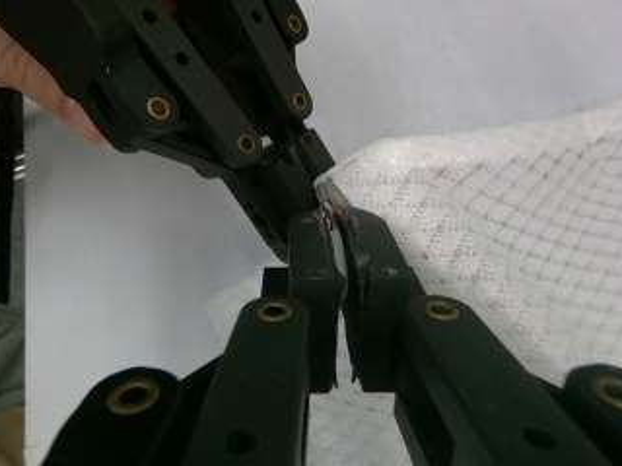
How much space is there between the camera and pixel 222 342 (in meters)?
0.161

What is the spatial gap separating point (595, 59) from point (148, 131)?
7.29 inches

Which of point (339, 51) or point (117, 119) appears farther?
point (339, 51)

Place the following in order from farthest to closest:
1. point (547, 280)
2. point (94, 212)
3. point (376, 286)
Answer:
1. point (94, 212)
2. point (547, 280)
3. point (376, 286)

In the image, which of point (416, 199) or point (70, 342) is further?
point (70, 342)

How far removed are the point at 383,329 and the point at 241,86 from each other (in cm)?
8.3

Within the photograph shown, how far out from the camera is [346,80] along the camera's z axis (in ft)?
0.664

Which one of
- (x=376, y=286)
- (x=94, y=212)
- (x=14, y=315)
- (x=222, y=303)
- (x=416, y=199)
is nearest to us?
(x=376, y=286)

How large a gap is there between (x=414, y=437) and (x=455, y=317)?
2.1 cm

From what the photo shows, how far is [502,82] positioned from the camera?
183 mm

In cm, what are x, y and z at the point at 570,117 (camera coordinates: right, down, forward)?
(10.4, -4.6, 16.9)

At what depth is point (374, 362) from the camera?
78 mm

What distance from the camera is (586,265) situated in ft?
0.469

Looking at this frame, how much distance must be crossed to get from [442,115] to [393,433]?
0.422ft

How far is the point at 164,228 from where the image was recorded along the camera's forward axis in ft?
0.621

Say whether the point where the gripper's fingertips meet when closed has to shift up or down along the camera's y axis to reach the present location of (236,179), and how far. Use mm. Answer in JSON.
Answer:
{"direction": "up", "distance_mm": 21}

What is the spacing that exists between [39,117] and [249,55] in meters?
0.190

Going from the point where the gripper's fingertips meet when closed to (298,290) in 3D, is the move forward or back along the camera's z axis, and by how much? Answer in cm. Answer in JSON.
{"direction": "back", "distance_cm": 3.8}

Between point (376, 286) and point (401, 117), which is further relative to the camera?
point (401, 117)

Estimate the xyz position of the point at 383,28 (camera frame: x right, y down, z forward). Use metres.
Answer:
(0.037, -0.103, 0.212)

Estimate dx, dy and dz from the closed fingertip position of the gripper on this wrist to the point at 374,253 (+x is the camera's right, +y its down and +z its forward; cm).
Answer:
(0.4, -0.3, -3.4)

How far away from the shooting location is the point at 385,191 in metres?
0.093

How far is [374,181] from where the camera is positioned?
0.306 feet

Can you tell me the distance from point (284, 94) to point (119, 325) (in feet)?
0.392

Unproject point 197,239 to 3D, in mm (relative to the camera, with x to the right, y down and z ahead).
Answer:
(-49, 3, 183)

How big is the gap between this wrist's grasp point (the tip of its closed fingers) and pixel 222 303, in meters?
0.074

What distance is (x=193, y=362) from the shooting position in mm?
160
